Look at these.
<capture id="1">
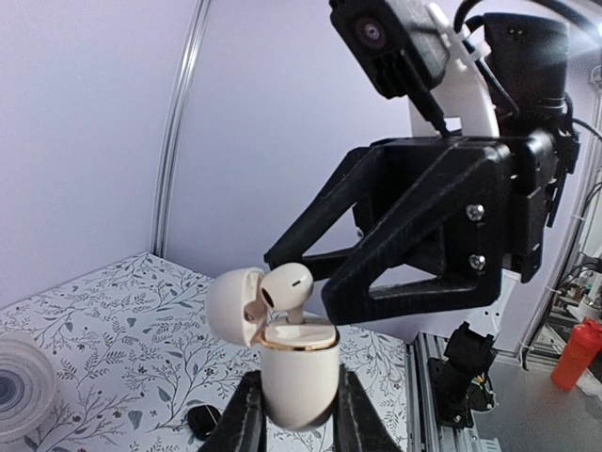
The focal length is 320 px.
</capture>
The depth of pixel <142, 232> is 792 millimetres.
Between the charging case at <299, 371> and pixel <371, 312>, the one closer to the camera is the charging case at <299, 371>.
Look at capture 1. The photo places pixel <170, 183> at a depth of 816 millimetres.
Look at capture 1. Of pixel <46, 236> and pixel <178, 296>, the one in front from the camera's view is pixel <46, 236>.
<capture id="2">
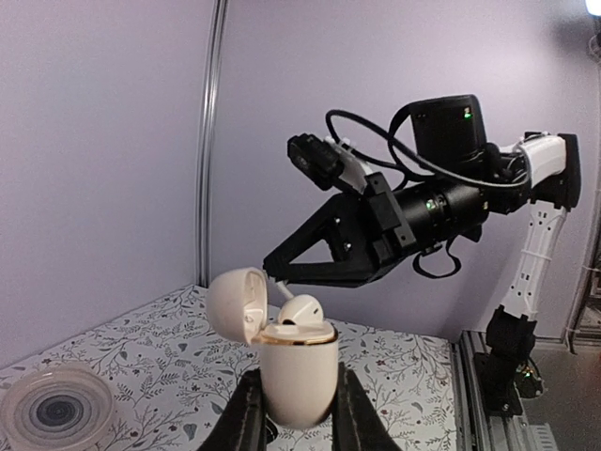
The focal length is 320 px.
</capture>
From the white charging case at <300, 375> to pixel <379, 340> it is 639 millimetres.
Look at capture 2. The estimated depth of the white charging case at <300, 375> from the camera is 74 millimetres.
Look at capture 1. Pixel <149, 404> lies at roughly 352 millimetres from the camera.
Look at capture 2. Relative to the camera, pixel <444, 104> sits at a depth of 226 millimetres.
